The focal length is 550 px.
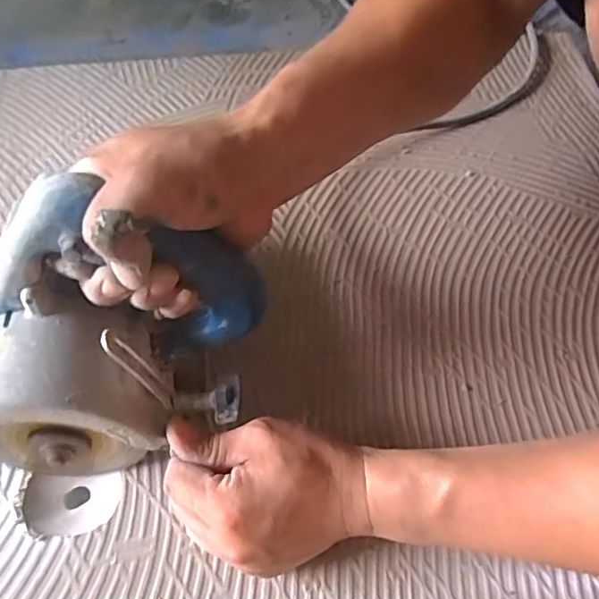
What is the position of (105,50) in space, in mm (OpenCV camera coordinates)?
(-229, -287, 719)

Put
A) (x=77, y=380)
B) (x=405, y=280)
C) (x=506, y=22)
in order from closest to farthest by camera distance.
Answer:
(x=77, y=380) → (x=506, y=22) → (x=405, y=280)

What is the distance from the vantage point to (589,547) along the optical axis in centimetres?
24.1

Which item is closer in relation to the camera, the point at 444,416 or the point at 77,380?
the point at 77,380

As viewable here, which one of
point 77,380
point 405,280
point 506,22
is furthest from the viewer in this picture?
point 405,280

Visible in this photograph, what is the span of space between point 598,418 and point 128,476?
33.0 centimetres

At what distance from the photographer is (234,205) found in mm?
279

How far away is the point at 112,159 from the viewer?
0.896ft

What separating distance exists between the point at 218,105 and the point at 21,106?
0.607ft

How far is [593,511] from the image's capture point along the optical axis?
23.7 centimetres

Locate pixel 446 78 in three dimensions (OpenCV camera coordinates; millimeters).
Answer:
(95, -136, 374)

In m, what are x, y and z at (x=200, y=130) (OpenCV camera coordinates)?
(-0.046, -0.077, 0.280)

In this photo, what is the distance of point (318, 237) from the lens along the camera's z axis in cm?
47.7

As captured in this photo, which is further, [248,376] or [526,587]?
[248,376]

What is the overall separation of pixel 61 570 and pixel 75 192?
226mm

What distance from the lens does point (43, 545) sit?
331 mm

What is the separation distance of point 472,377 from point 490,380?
0.53 inches

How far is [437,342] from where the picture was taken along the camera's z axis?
417mm

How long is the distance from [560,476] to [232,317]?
0.635 feet

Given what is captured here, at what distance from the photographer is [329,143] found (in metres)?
0.330

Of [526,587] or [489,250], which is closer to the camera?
[526,587]

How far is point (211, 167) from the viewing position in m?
0.266

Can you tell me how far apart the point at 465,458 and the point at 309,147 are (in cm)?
18.6
